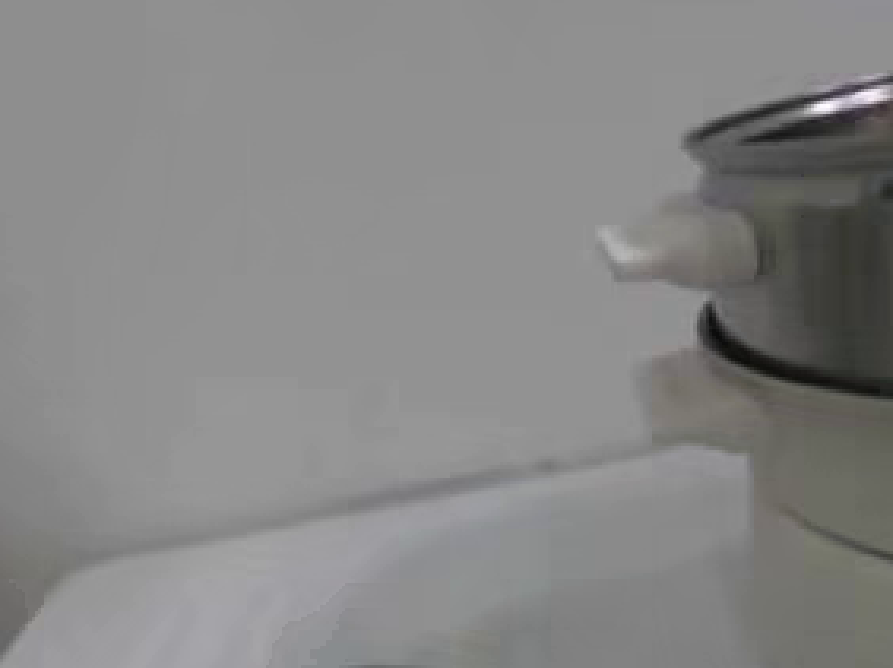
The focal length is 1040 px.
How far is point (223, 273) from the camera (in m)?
0.665
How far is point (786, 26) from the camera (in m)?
0.622
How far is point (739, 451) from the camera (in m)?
0.366
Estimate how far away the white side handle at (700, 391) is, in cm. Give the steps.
True size ≈ 3.2 cm
Endpoints: (694, 440), (705, 355)
Apparent size = √((705 - 694)² + (440 - 355)²) = 86 px
Distance from the camera = focal length · true size / apparent size = 1040 · 3.2 / 86 = 38.7 cm
